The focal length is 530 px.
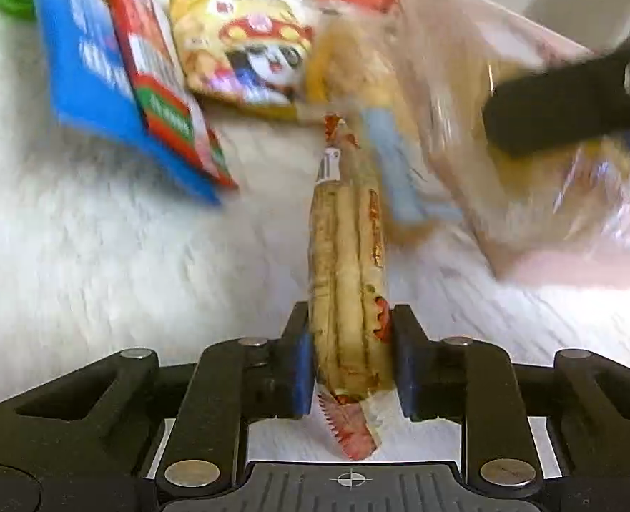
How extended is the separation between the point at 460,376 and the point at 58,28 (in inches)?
6.04

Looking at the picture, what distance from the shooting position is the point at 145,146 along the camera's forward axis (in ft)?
0.533

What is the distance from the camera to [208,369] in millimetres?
90

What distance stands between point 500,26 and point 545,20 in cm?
23.4

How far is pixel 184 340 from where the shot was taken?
0.163m

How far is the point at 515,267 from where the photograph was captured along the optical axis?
0.233 m

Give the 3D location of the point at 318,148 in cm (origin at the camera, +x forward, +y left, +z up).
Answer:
(25.5, -0.2, 5.2)

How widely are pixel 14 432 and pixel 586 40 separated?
598 millimetres

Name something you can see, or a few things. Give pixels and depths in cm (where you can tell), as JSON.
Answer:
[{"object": "bread packet", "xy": [538, 199]}, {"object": "yellow rice-cracker packet", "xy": [348, 260], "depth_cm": 13.6}]

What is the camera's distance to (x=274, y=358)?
104 millimetres

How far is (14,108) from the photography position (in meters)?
0.192

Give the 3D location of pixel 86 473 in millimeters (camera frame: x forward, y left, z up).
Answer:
(62, 30, -29)

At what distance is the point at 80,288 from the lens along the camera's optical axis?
159mm

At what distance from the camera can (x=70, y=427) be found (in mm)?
70

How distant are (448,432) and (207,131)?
15.0cm

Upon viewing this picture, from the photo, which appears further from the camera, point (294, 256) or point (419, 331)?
point (294, 256)

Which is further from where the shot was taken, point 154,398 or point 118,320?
point 118,320

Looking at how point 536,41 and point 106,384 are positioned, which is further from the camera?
point 536,41
